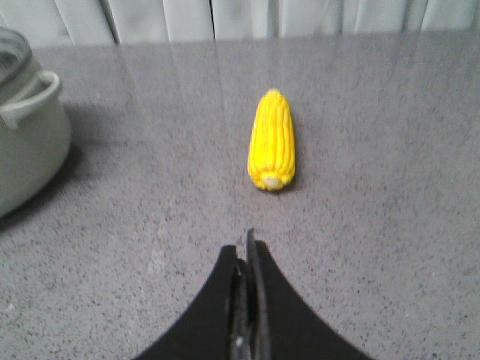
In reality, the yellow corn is 49 mm wide.
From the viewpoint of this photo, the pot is 379 mm away.
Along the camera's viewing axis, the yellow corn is 400 mm out.
